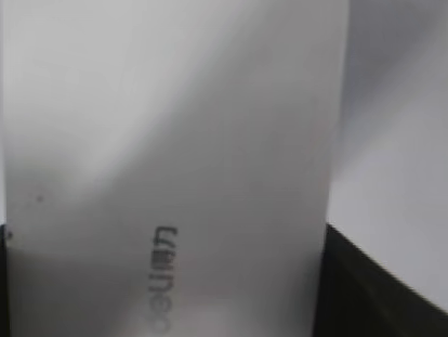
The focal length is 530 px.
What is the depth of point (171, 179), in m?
0.100
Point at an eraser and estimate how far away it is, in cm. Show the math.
Pixel: (173, 121)
Edges: (5, 169), (330, 169)
Span in the image = 330 - 5 = 325 px
Actual span: about 6.1 cm
Distance = focal length * actual span / span in the image = 530 * 6.1 / 325 = 9.9 cm
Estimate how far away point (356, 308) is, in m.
0.085
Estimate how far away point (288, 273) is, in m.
0.104
